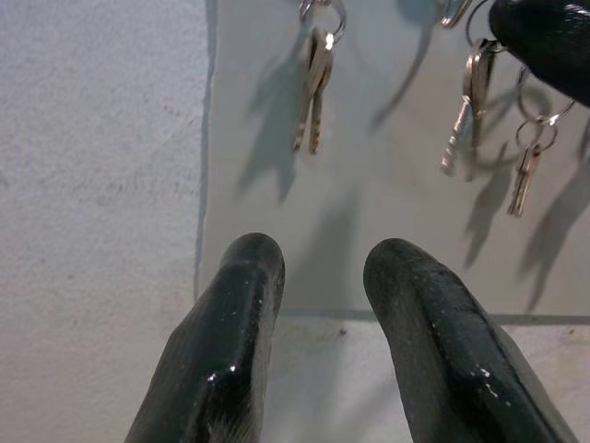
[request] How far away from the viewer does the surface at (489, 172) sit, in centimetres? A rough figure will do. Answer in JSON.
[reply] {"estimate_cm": 21}
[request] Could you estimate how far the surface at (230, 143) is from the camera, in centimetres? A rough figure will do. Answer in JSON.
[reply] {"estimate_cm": 19}
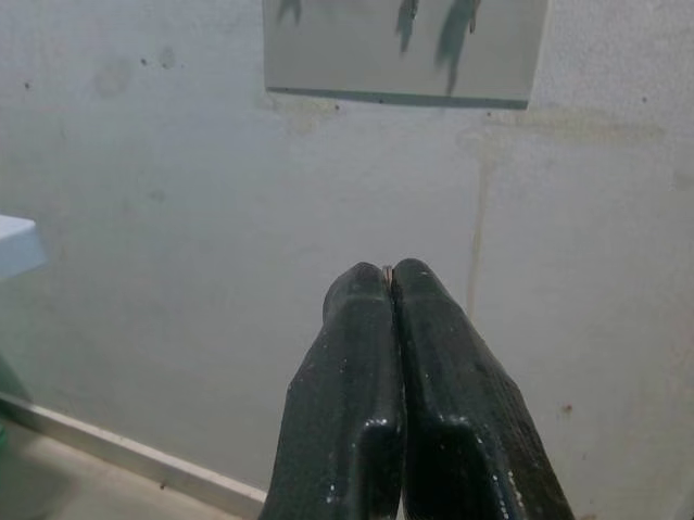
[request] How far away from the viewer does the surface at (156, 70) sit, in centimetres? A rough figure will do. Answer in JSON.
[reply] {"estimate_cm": 58}
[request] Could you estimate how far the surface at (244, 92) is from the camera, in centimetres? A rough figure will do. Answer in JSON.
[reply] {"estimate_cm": 54}
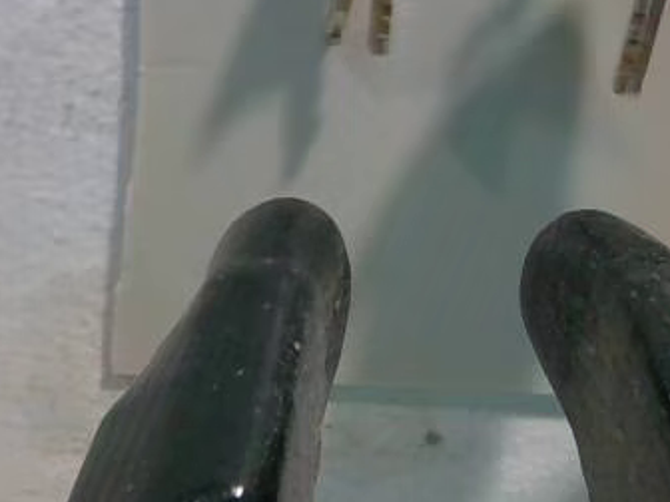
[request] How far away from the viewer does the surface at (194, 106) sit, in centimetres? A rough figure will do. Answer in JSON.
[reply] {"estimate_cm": 19}
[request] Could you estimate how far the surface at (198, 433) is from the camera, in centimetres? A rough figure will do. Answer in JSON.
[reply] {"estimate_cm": 6}
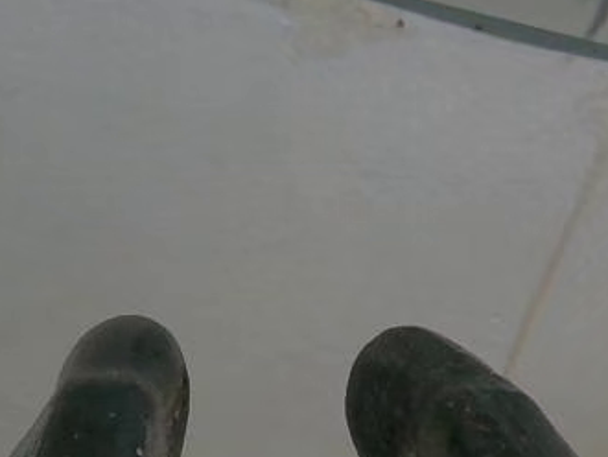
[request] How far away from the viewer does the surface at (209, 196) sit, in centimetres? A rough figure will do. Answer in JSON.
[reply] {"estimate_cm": 60}
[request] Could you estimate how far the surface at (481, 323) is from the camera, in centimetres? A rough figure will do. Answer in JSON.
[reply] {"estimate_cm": 65}
